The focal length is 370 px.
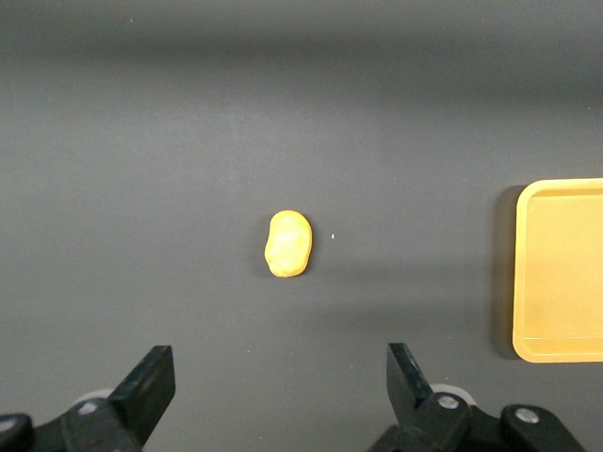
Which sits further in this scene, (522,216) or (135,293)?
(135,293)

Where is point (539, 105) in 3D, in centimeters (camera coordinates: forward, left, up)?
(51.4, -33.3, 17.6)

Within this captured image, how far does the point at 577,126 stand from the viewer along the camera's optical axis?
51.5 cm

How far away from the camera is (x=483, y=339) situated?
547mm

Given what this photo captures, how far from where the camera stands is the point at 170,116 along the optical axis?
0.526m

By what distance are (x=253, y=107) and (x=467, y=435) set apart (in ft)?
1.634

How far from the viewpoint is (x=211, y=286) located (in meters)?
0.550

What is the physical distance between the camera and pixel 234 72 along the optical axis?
51.9cm

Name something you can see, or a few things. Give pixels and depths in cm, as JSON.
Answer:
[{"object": "tray", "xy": [565, 274], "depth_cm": 53.1}, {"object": "potato", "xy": [287, 244], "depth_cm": 48.9}]

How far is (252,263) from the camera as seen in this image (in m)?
0.545

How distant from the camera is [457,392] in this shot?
556 millimetres

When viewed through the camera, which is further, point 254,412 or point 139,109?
point 254,412

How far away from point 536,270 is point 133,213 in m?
0.601

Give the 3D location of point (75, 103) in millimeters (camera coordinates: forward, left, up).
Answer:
(527, 333, 185)

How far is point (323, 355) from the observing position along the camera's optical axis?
55.6cm

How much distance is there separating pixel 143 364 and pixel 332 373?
0.471 meters

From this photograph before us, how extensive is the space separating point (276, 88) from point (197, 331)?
0.381 metres
